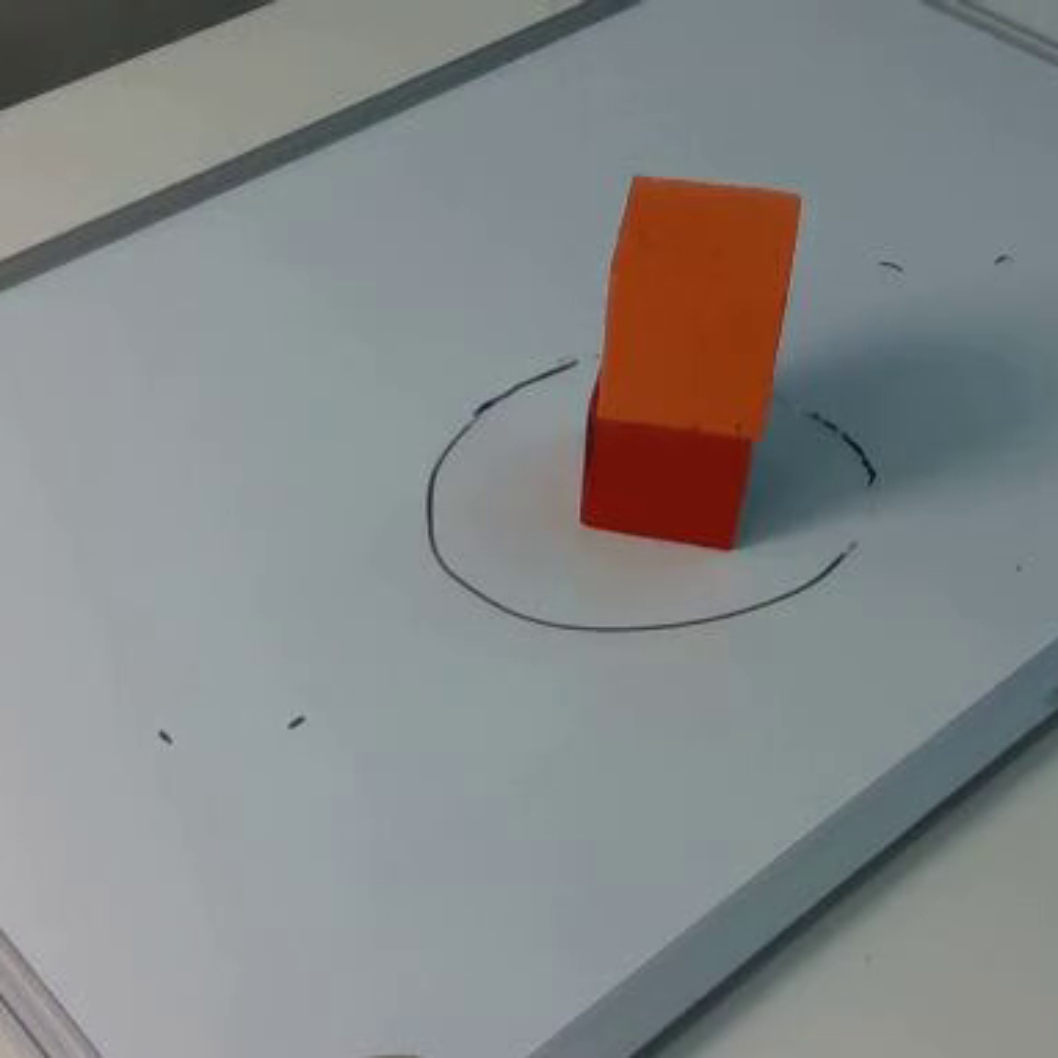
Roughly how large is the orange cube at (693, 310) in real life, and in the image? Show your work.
True span ≈ 10.7 cm
Endpoints: (655, 537), (715, 186)
Apparent span = √((715 − 655)² + (537 − 186)²) = 356 px
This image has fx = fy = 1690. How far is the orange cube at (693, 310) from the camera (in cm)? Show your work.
Distance from the camera = focal length × true span ÷ apparent span = 1690 × 10.7 ÷ 356 = 50.8 cm
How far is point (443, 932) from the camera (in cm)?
44.4
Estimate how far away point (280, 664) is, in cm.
50.3
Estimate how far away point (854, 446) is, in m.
0.57
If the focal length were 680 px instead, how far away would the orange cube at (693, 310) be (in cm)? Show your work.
Distance from the camera = focal length × true span ÷ apparent span = 680 × 10.7 ÷ 356 = 20.4 cm
